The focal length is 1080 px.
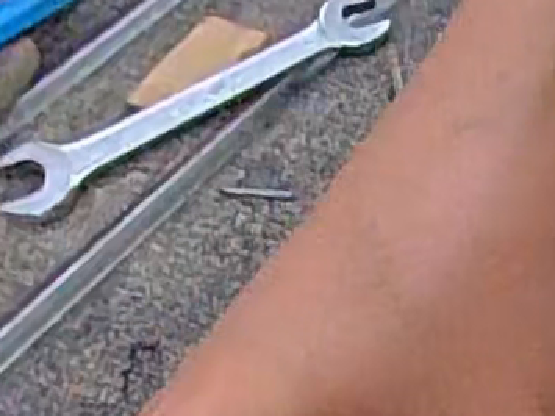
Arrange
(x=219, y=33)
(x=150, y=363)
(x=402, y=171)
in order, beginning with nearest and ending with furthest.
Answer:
(x=402, y=171), (x=150, y=363), (x=219, y=33)

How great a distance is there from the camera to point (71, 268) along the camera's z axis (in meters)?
0.442

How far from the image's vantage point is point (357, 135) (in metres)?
0.468

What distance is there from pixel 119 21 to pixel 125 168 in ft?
0.385

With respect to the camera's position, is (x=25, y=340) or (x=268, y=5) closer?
(x=25, y=340)

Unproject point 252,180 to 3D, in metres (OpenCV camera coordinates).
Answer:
(-0.010, -0.012, 0.458)

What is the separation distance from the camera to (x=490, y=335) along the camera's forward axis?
0.173m

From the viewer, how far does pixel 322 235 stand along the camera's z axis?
187mm

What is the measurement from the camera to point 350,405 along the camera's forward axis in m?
0.173

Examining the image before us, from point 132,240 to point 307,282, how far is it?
273 millimetres

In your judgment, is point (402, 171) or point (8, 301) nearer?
point (402, 171)

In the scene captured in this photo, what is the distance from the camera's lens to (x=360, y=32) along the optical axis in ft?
1.673

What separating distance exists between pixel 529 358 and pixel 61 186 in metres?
0.318

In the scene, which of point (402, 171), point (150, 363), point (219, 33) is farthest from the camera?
point (219, 33)

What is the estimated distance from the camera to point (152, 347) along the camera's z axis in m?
0.407

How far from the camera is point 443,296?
0.569 feet

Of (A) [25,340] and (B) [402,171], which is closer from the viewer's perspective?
(B) [402,171]

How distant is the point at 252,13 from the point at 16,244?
0.170 meters

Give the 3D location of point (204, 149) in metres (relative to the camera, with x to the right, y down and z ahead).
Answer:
(-0.032, -0.026, 0.481)

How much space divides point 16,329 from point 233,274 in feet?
0.281

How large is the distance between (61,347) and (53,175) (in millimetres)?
87

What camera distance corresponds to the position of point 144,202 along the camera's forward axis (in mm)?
464

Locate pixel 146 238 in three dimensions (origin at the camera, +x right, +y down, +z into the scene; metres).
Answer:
(-0.053, 0.012, 0.449)
